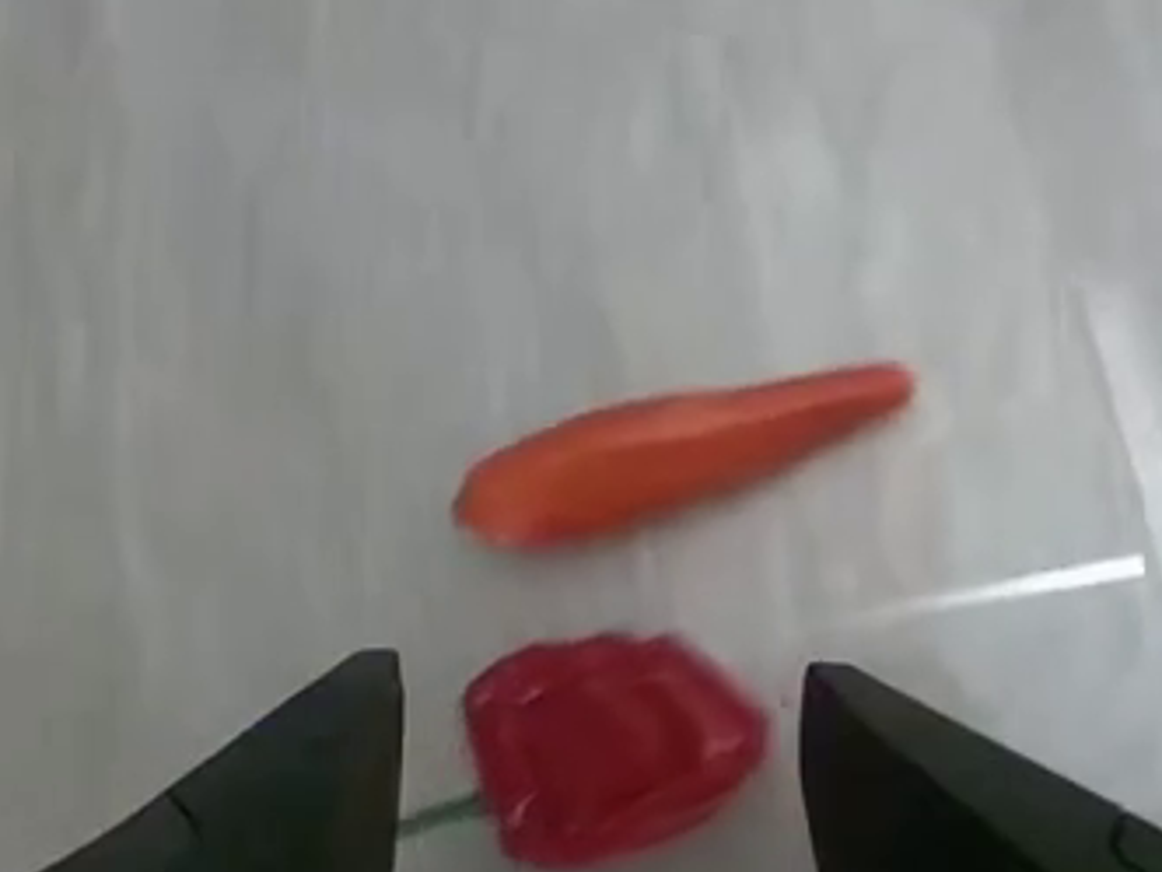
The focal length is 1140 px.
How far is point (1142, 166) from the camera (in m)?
0.145
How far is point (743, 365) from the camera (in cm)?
15.4
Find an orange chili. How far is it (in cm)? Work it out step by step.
Position in the image: (684, 450)
Endpoints: (459, 521), (907, 371)
Size in the image = √((907 − 459)² + (521 − 371)²) = 472 px
Physical size ≈ 6.0 cm
Depth = focal length × physical size / size in the image = 1140 × 6.0 / 472 = 14.5 cm
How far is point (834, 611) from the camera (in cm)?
14.4
